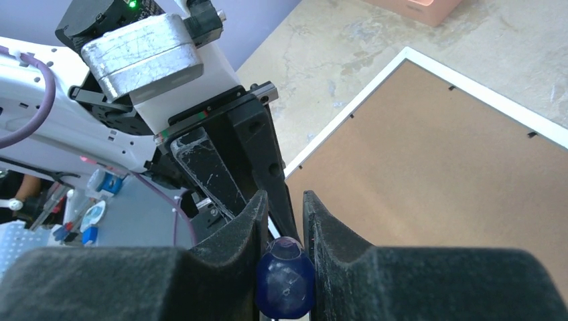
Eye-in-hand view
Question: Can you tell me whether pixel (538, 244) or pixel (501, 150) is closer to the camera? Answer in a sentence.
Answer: Of pixel (538, 244) and pixel (501, 150), the one in front from the camera's view is pixel (538, 244).

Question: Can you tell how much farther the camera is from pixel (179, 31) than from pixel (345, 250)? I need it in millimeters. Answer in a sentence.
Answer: Pixel (179, 31) is more remote from the camera than pixel (345, 250) by 48 millimeters.

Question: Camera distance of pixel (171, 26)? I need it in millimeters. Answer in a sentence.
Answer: Pixel (171, 26) lies at roughly 121 millimeters from the camera.

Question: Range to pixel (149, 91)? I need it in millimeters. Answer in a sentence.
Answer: Pixel (149, 91) appears at a camera distance of 136 millimeters.

